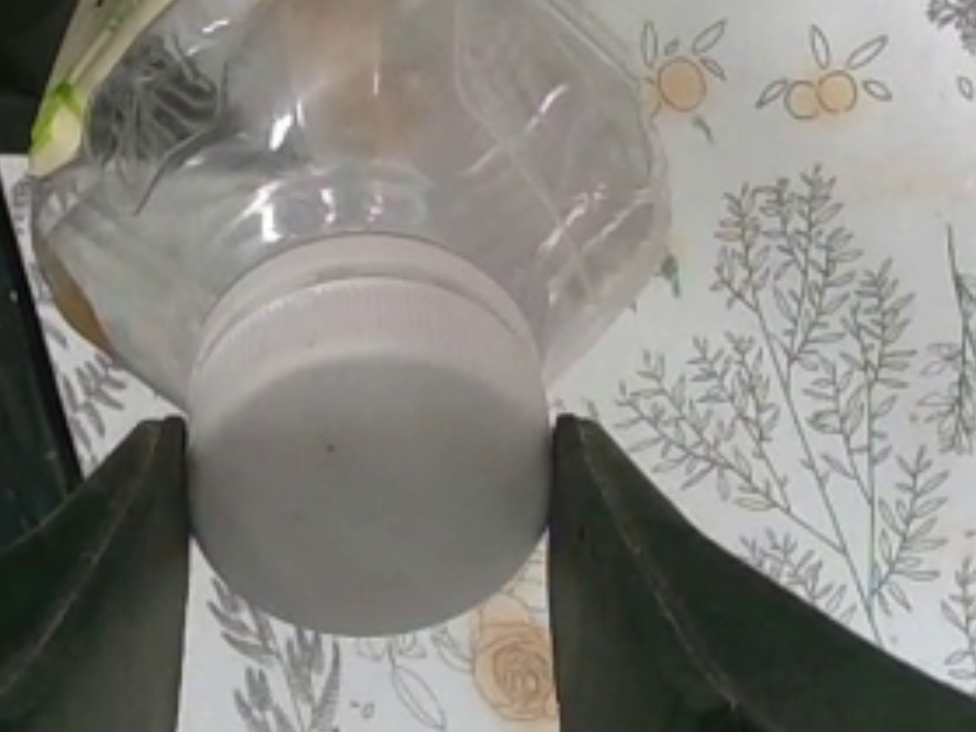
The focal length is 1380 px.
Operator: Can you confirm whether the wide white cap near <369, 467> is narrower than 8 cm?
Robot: yes
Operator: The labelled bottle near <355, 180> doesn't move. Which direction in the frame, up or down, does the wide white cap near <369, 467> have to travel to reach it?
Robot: up
